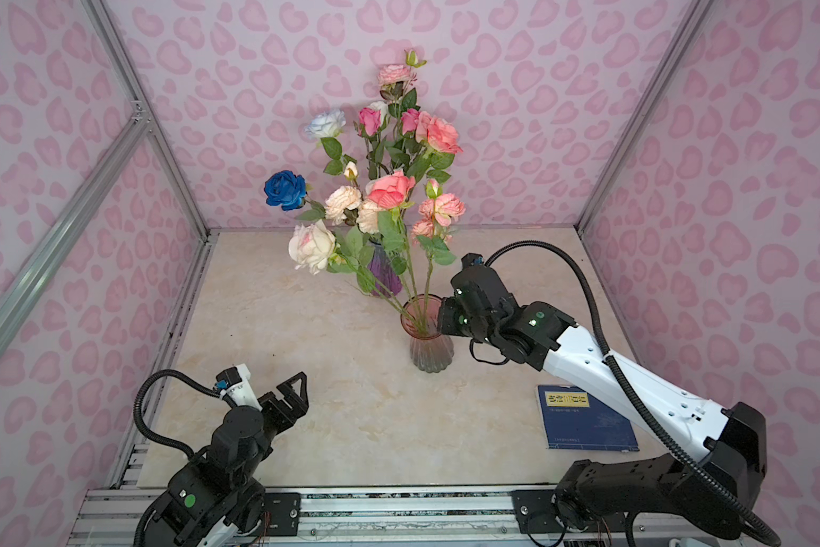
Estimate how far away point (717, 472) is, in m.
0.385
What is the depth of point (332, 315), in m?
1.042
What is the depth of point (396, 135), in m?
0.883
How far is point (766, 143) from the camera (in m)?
0.696
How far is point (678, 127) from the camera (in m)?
0.890
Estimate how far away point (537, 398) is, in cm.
87.9
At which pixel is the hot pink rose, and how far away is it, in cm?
(408, 119), 82.8 cm
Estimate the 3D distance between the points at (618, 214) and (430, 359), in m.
0.699
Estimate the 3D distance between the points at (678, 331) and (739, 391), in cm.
17.3
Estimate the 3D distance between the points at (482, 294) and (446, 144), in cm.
32.1
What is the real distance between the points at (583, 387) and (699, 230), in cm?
58.8
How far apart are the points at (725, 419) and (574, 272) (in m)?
0.253
